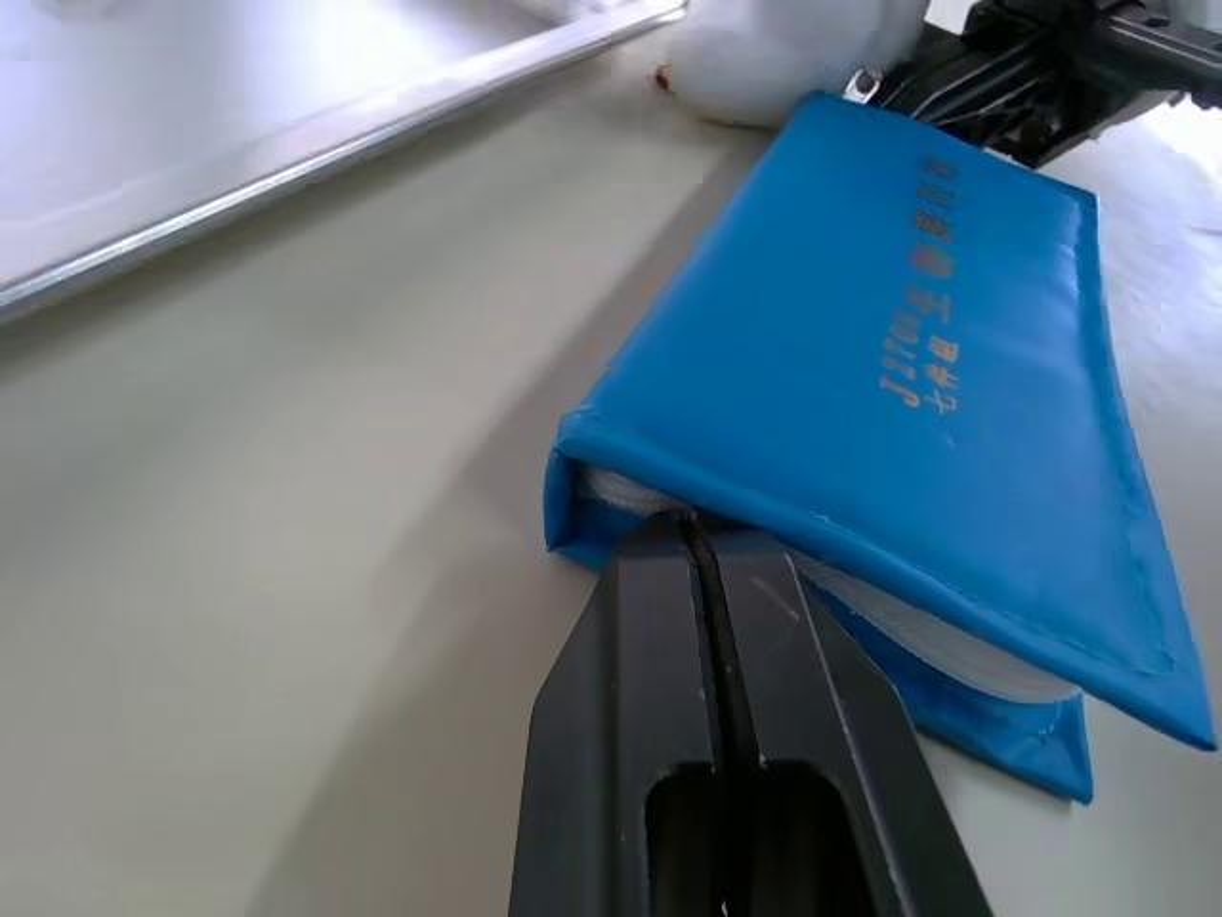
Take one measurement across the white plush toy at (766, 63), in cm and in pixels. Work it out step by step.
Physical size ≈ 6.4 cm
Edges: (671, 63), (898, 63)
Apparent size = 898 - 671 = 227 px
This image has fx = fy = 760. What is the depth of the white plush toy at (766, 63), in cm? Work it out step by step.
Depth = focal length * physical size / apparent size = 760 * 6.4 / 227 = 21.4 cm
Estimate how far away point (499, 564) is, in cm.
10.9
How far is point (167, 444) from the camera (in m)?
0.11
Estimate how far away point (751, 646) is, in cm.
6.5
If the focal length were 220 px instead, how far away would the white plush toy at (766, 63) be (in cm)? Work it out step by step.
Depth = focal length * physical size / apparent size = 220 * 6.4 / 227 = 6.2 cm
